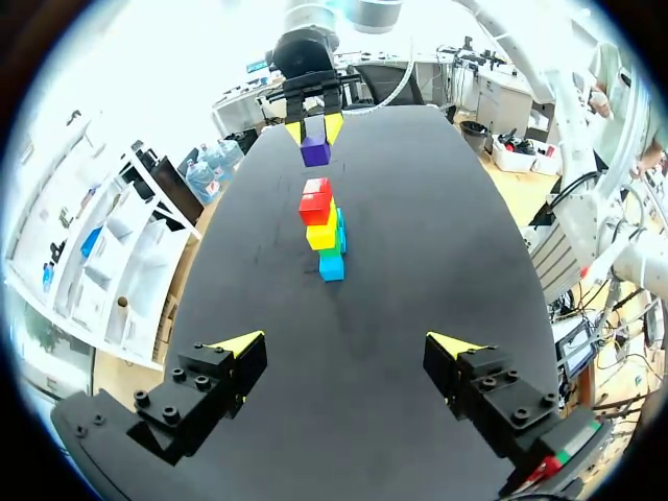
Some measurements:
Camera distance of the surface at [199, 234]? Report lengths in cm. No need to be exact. 163 centimeters
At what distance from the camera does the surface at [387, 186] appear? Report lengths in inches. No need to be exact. 17 inches
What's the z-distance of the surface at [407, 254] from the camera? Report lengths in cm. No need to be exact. 34 centimeters
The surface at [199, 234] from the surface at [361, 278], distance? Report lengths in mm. 1846 millimeters
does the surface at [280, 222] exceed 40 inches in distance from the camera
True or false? false
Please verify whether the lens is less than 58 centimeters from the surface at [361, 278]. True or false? true
